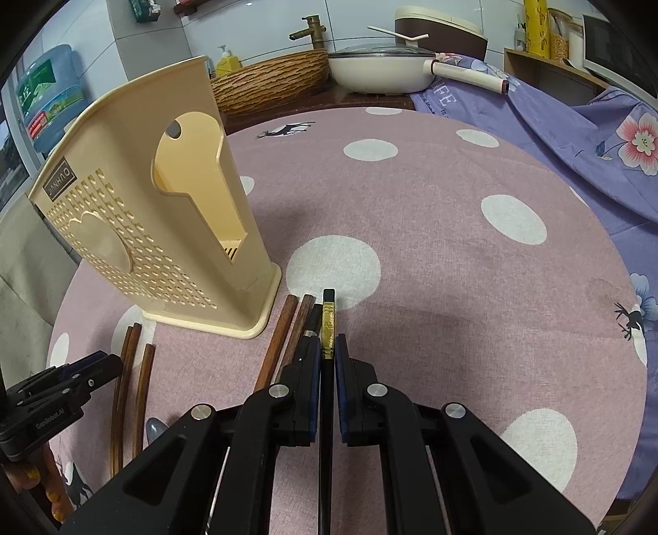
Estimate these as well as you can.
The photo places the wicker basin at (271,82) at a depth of 18.8 inches.
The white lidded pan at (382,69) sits 16.2 inches from the camera.
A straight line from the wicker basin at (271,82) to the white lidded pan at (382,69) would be 10.6 inches long.
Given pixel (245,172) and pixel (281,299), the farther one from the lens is pixel (245,172).
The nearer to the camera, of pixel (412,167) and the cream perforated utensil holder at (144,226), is the cream perforated utensil holder at (144,226).
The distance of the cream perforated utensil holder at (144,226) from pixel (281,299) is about 4.3 inches.
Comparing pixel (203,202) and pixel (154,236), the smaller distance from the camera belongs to pixel (154,236).
